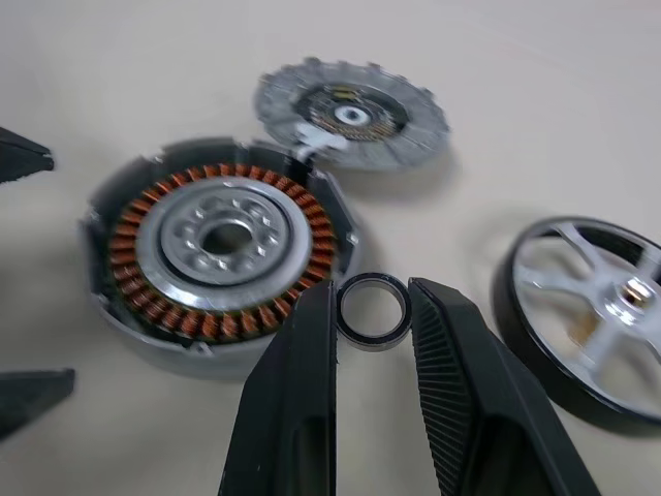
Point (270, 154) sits 0.172 m from the camera.
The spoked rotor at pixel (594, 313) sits 0.141 m from the camera.
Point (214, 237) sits 0.147 m from the camera.
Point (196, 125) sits 0.218 m from the camera.
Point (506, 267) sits 0.152 m from the camera.
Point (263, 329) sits 0.129 m from the camera.
